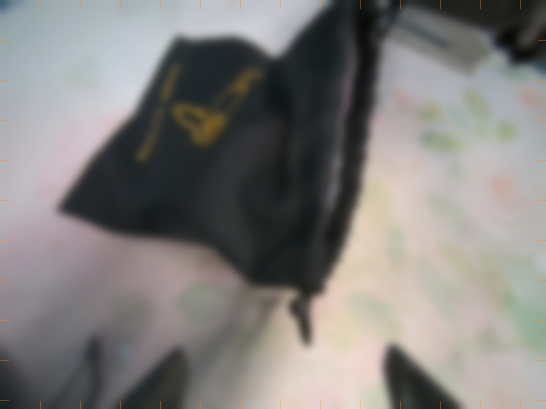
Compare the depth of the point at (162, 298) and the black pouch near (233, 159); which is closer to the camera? Going with the black pouch near (233, 159).
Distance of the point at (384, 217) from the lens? I'd say 21.9 centimetres.
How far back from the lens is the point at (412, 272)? That's 19.9 centimetres.
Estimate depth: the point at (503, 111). Its depth is about 28.2 centimetres.
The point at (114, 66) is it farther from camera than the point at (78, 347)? yes
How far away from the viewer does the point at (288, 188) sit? Around 12.8 centimetres.
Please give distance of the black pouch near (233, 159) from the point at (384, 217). The distance is about 15.7 centimetres.
